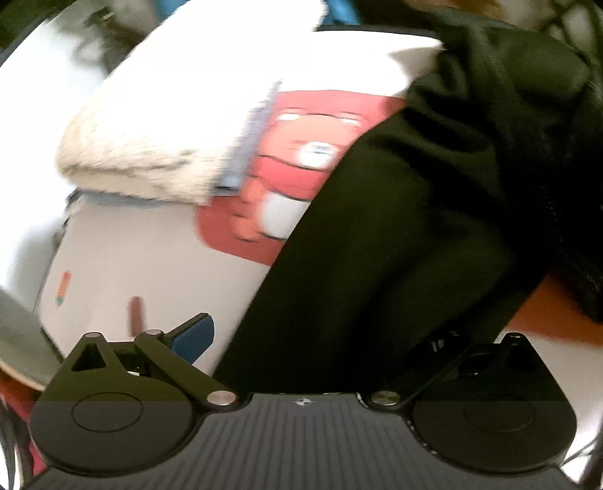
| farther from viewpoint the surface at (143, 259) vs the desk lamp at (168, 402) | not found |
| the fluffy white folded towel at (170, 124) depth from viewpoint | 21 centimetres |
| distance from camera to the surface at (277, 152) | 25 centimetres |
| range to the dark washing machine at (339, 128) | dark washing machine not visible |
